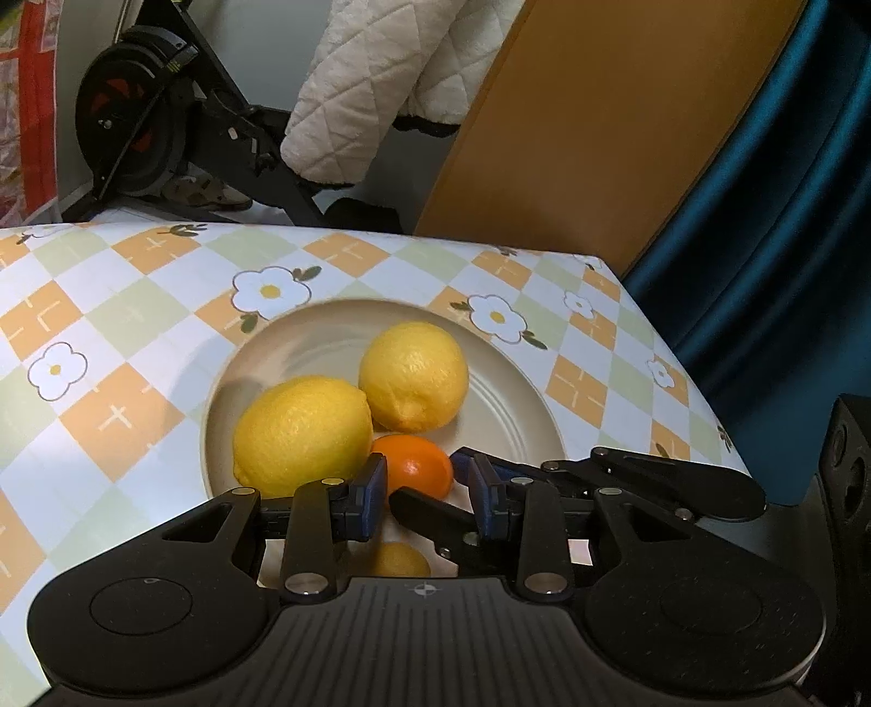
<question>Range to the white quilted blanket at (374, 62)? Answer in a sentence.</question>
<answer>Its depth is about 473 millimeters.</answer>
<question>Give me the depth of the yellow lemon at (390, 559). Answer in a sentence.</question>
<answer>The depth is 159 millimeters.</answer>
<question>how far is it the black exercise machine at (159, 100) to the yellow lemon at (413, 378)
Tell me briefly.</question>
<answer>Estimated: 1019 millimeters.</answer>
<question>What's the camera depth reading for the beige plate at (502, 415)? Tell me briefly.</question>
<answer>Around 257 millimeters.</answer>
